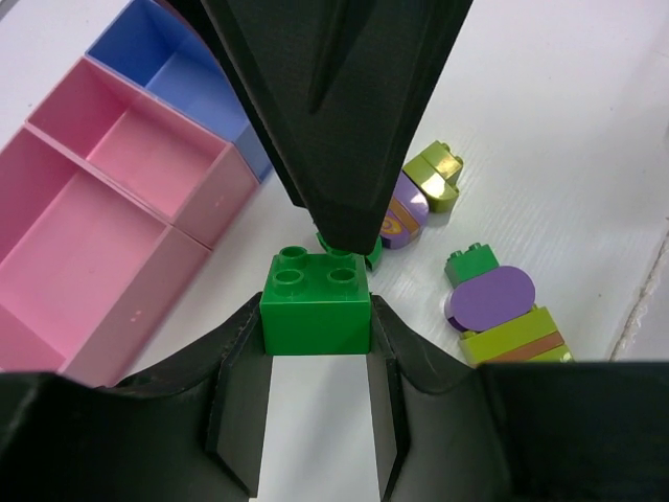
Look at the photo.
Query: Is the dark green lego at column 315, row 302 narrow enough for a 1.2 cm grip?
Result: nope
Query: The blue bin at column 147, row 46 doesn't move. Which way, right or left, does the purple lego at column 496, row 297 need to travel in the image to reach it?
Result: left
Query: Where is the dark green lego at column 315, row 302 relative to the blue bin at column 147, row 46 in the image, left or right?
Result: right
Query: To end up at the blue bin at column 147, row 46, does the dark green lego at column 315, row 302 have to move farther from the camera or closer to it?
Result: farther
